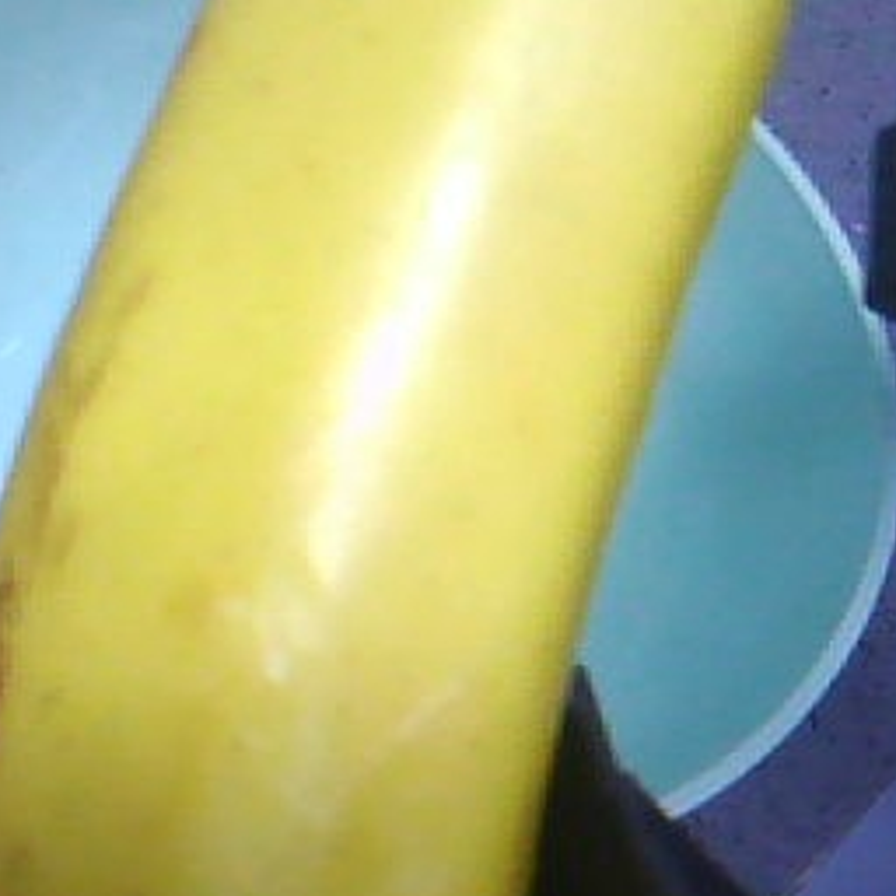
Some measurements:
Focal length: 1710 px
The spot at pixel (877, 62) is 0.0 in above the table.
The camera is 12.4 in above the table.
